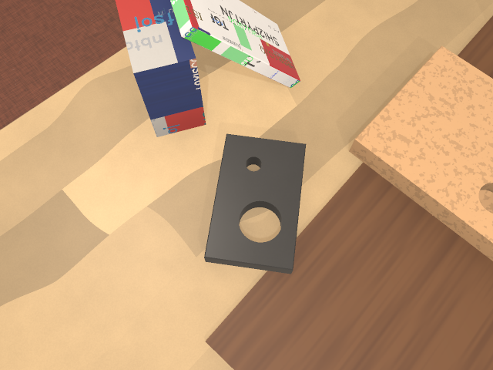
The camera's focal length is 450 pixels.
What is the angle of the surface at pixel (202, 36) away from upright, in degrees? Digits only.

1

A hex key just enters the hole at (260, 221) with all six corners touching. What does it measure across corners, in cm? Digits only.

2.4

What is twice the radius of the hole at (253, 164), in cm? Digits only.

0.9

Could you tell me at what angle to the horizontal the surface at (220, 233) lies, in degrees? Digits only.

0

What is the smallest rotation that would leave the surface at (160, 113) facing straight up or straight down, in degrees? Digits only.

90

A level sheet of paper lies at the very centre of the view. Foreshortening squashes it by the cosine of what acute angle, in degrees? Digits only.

22

